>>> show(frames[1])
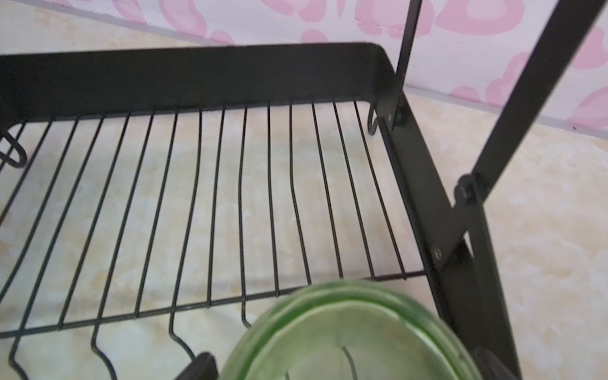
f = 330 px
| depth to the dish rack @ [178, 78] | 25 cm |
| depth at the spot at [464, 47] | 30 cm |
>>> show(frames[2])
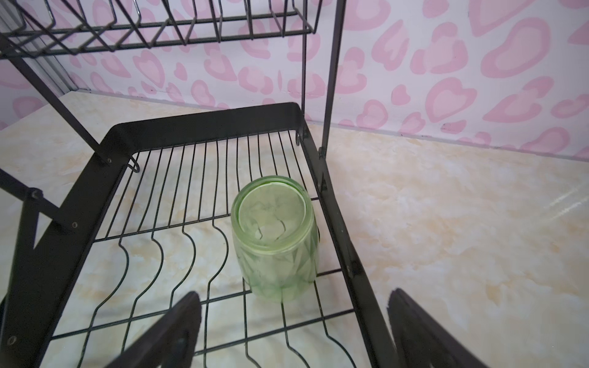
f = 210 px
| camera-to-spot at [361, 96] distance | 39 cm |
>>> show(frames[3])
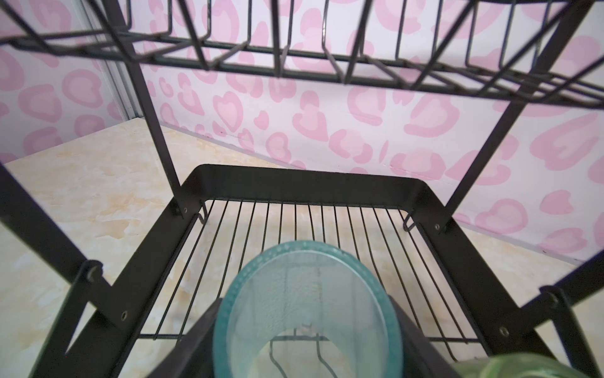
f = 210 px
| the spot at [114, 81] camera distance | 48 cm |
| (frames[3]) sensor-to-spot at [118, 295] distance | 14 cm |
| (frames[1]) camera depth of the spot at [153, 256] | 21 cm |
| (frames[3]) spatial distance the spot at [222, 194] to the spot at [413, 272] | 24 cm |
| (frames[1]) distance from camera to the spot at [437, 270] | 16 cm |
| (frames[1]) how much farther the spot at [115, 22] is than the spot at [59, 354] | 24 cm |
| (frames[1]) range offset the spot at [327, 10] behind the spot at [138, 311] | 14 cm |
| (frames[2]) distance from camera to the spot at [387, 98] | 38 cm |
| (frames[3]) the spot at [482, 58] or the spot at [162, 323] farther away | The spot at [482, 58] |
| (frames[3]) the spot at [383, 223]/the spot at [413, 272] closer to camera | The spot at [413, 272] |
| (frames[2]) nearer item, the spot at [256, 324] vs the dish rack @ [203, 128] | The spot at [256, 324] |
